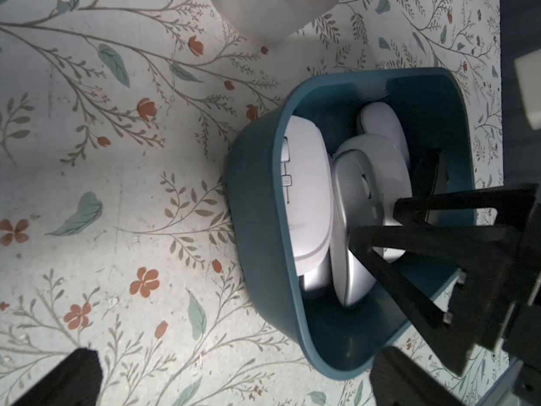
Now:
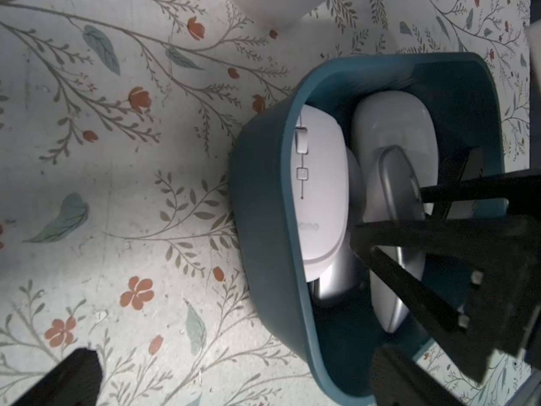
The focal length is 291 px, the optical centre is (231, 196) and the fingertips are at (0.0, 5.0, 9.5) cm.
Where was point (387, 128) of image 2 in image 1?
[366, 136]
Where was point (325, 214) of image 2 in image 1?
[311, 215]
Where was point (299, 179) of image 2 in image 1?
[284, 185]
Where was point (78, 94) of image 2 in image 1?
[94, 104]
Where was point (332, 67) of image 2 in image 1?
[317, 81]
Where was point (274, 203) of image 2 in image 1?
[267, 202]
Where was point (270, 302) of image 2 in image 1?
[264, 293]
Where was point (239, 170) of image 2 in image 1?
[234, 172]
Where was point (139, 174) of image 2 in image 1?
[146, 175]
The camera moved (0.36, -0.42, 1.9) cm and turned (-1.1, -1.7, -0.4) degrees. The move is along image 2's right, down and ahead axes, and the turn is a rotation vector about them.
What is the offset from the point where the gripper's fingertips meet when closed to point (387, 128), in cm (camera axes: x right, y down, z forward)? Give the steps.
In image 1: (366, 136)
Lens distortion: small
Without the rotation = (366, 136) rotated by (1.1, 1.7, 0.4) degrees = (378, 130)
Parallax in x = 378 - 387 = -9 px, too small to triangulate
Depth ≈ 21.0 cm
Right of the camera ≈ 11.2 cm
Down from the camera ≈ -4.6 cm
From the fingertips = (right, down, depth) - fingertips = (11.2, -4.6, 21.0) - (0.0, 5.0, 9.5) = (11.2, -9.6, 11.5) cm
Between the fingers? no
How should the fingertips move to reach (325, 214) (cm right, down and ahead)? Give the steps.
In image 1: (311, 215)
Lens distortion: small
Without the rotation = (311, 215) rotated by (1.1, 1.7, 0.4) degrees = (320, 210)
Parallax in x = 320 - 325 = -5 px, too small to triangulate
Depth ≈ 15.5 cm
Right of the camera = (x - centre x) · depth / focal length = (325 - 231) · 15.5 / 291 = 5.0 cm
Down from the camera = (y - centre y) · depth / focal length = (214 - 196) · 15.5 / 291 = 1.0 cm
From the fingertips = (right, down, depth) - fingertips = (5.0, 1.0, 15.5) - (0.0, 5.0, 9.5) = (5.0, -4.0, 6.0) cm
Between the fingers? no
